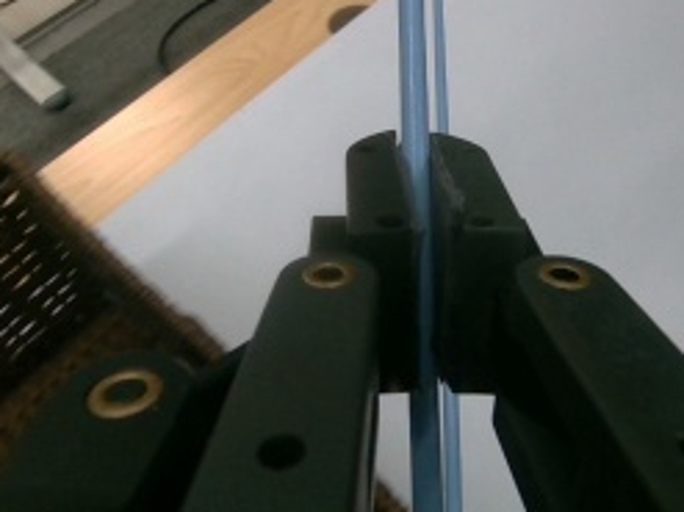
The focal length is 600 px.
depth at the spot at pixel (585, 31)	45.3 centimetres.
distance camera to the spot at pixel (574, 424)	6.3 centimetres.
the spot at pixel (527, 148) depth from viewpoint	39.9 centimetres.
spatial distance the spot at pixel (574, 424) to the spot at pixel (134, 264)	35.7 centimetres.
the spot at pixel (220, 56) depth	50.7 centimetres.
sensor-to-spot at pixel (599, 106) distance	41.2 centimetres.
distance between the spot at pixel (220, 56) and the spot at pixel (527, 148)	27.0 centimetres.
